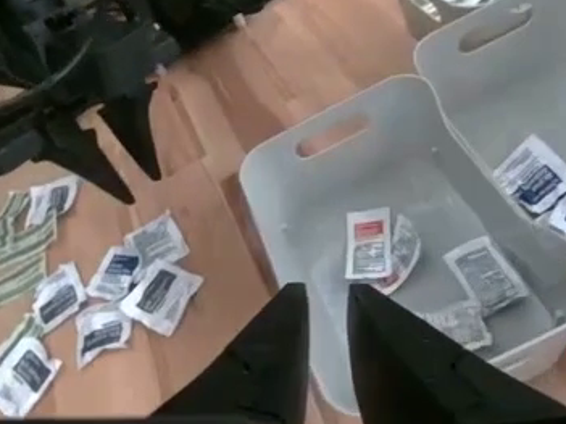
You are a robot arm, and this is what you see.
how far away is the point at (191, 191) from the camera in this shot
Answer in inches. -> 18.5 inches
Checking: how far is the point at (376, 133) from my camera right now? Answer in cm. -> 37.6 centimetres
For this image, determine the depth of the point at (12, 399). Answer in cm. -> 40.5 centimetres
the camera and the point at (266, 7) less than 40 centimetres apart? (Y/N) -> N
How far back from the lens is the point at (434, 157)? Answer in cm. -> 38.6 centimetres
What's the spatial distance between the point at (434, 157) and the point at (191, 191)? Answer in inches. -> 8.4 inches
